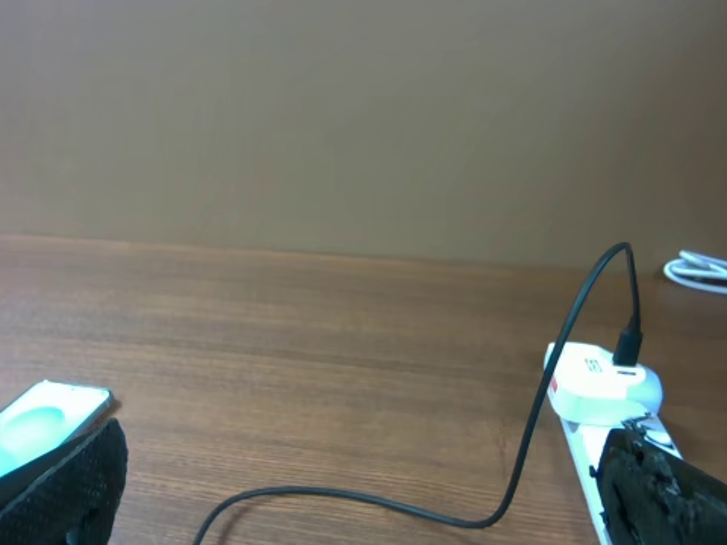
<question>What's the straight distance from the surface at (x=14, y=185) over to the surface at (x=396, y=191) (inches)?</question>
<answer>20.2 inches.</answer>
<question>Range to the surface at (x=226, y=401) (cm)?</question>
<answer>38.4 centimetres.</answer>
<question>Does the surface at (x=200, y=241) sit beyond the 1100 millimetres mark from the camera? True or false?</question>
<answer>False.</answer>
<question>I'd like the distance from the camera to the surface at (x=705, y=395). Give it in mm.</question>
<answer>404 millimetres.</answer>
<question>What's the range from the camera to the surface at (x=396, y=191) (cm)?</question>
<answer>61.1 centimetres.</answer>
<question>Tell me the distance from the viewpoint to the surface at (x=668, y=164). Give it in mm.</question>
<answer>566 millimetres.</answer>
